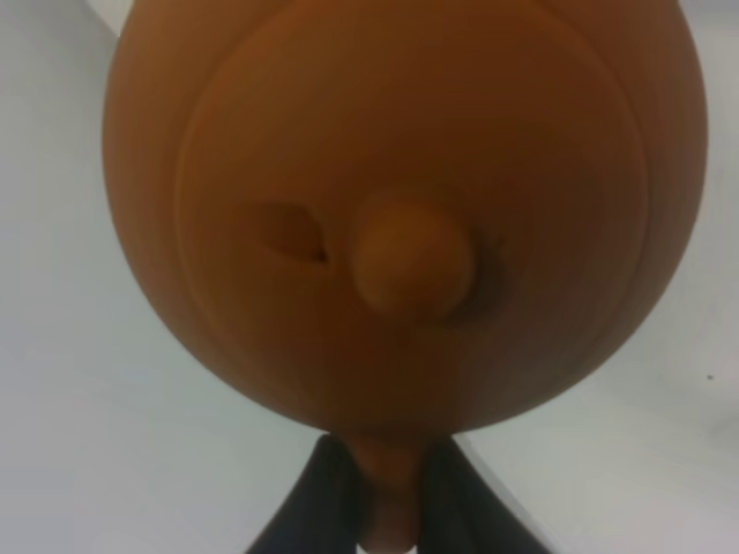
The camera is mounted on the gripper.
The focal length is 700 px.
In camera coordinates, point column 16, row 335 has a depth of 284 mm.
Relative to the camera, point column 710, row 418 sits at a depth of 285 mm.
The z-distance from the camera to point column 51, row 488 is 311 mm.
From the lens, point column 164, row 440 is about 335 mm away.
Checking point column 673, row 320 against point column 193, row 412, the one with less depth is point column 673, row 320.
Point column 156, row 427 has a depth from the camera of 330 mm.
